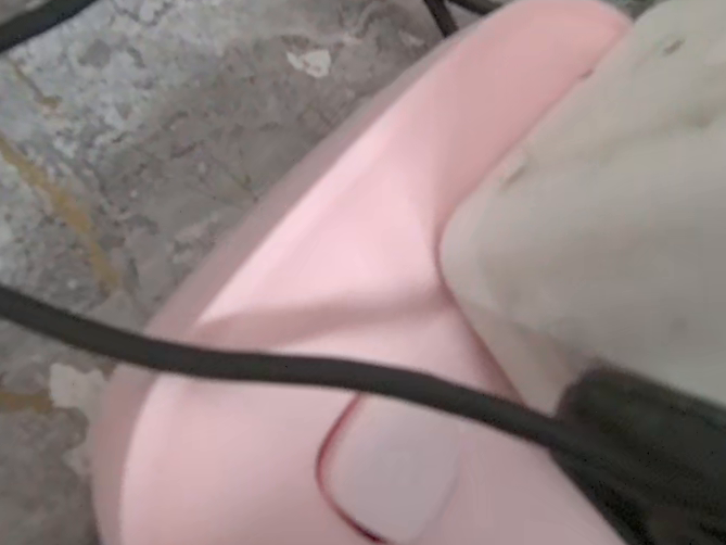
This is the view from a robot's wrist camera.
The spot at (x=66, y=215) sits 4.0in from the camera.
The spot at (x=529, y=511) sits 3.4in from the camera.
The spot at (x=400, y=151) sits 3.2in from the camera.
The spot at (x=46, y=50) sits 4.1in from the camera.
